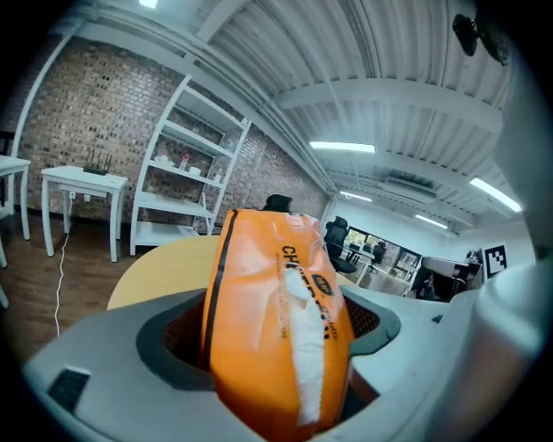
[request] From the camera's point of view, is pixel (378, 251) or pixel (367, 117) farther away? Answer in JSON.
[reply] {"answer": "pixel (378, 251)"}
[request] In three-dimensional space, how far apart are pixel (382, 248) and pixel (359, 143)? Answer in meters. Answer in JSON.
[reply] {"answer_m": 4.56}
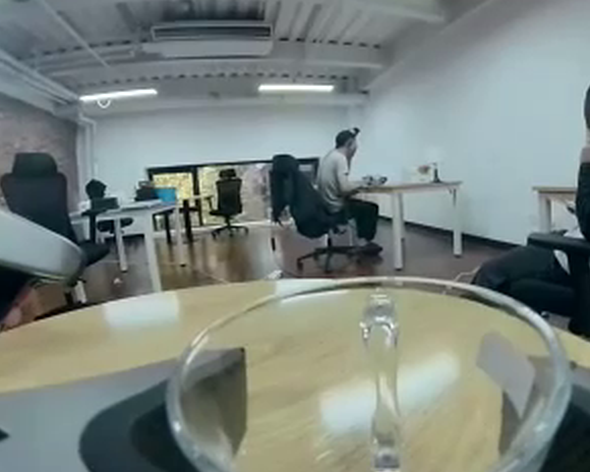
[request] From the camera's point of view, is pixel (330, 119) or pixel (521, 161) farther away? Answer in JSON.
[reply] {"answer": "pixel (330, 119)"}
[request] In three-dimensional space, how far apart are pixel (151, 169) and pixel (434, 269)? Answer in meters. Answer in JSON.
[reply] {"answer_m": 5.15}
